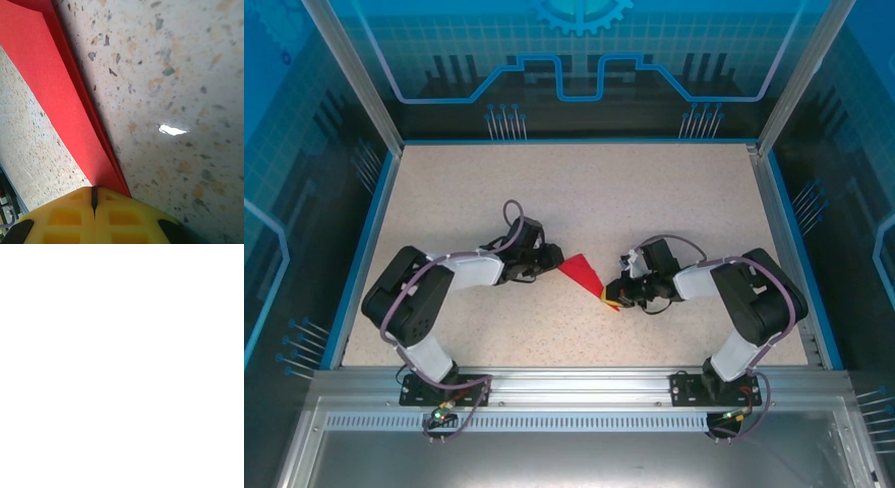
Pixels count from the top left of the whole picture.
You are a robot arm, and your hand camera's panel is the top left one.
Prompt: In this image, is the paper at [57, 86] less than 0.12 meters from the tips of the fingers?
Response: yes

